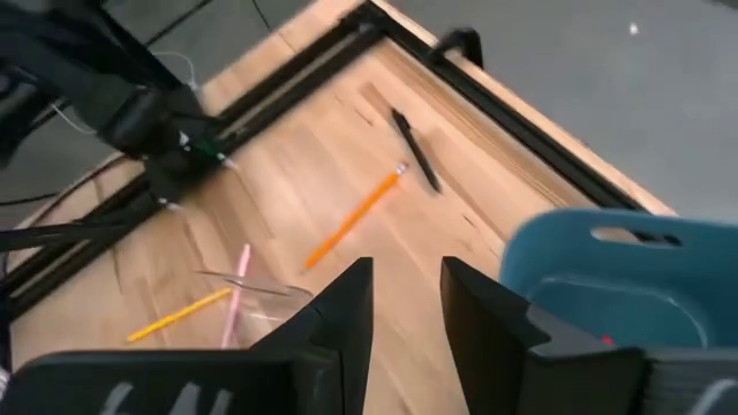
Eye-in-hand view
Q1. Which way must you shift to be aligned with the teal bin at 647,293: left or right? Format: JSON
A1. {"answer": "right"}

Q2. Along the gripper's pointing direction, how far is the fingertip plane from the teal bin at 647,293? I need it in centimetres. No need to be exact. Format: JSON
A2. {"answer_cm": 20}

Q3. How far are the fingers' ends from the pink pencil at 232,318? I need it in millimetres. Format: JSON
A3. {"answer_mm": 411}

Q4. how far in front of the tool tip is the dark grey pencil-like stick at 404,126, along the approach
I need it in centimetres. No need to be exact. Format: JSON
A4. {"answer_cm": 41}

